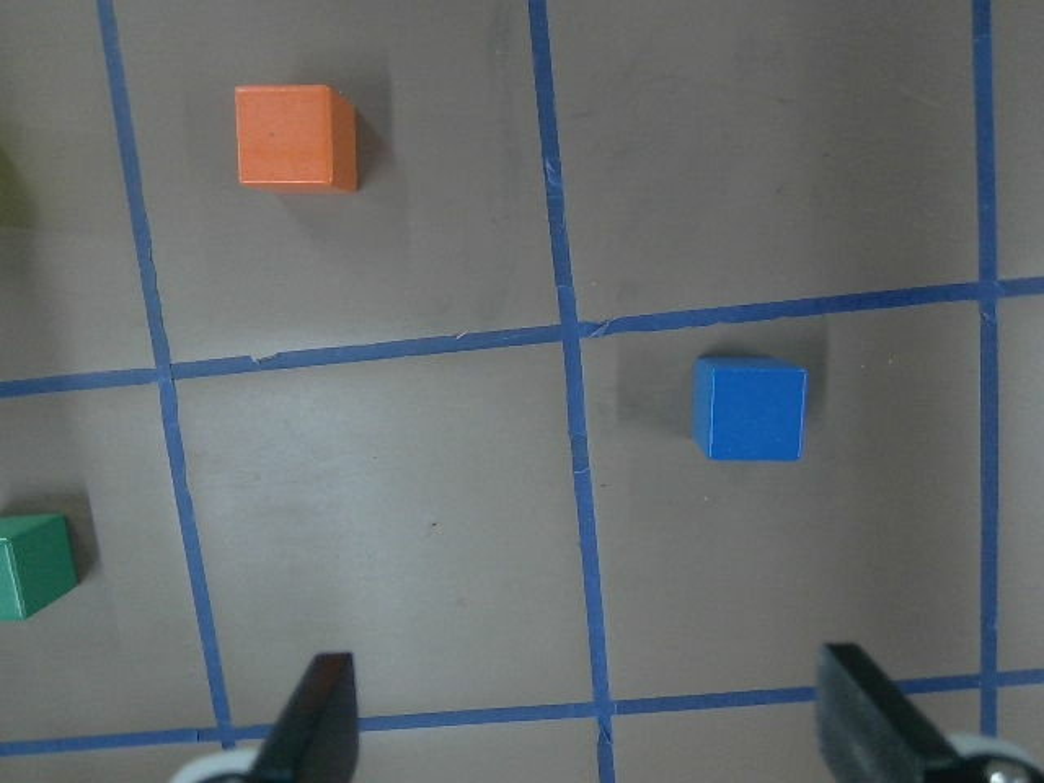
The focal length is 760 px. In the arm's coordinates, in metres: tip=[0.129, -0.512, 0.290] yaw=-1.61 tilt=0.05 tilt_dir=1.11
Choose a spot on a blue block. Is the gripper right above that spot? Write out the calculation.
Blue block: pixel (747, 400)
Going straight down, the gripper lands at: (571, 443)
Gap right in the picture ~ 0.092 m
Gap up in the picture ~ 0.030 m
Picture right, in the arm's axes = (cos(yaw), sin(yaw)) = (cos(-1.61), sin(-1.61)) = (-0.039, -0.999)
Picture up, in the arm's axes = (-sin(yaw), cos(yaw)) = (0.999, -0.039)
Move = gap right * picture right + gap up * picture up = 0.092 * (-0.039, -0.999) + 0.030 * (0.999, -0.039) = (0.026, -0.093) m
Goal = tip + move = (0.129, -0.512) + (0.026, -0.093) = (0.155, -0.605) m
Distance to move = sqrt(0.026**2 + (-0.093)**2) = 0.097 m
Lined up (within 0.02 m)? 0.097 >= 0.02, so no
